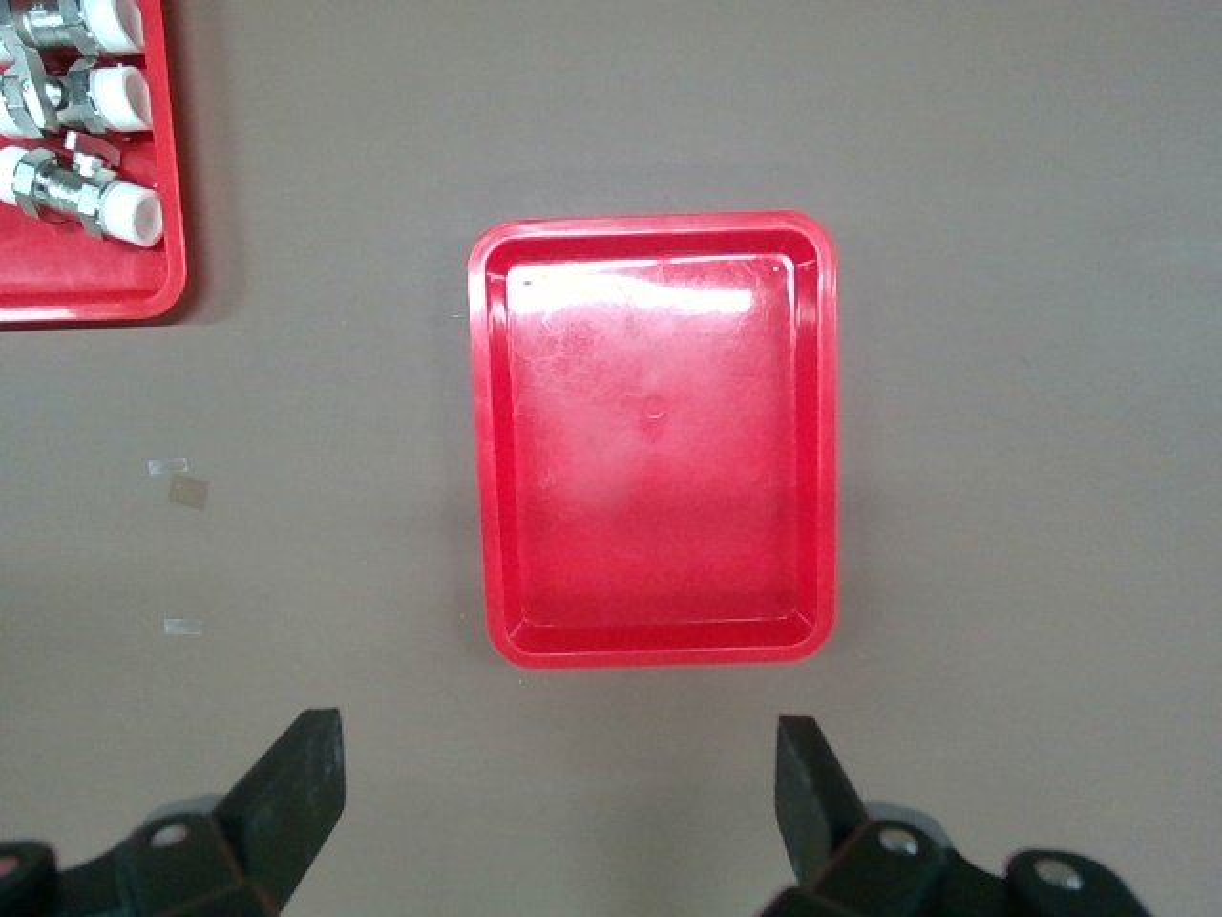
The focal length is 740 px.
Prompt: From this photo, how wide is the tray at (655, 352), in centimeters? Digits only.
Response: 26.2

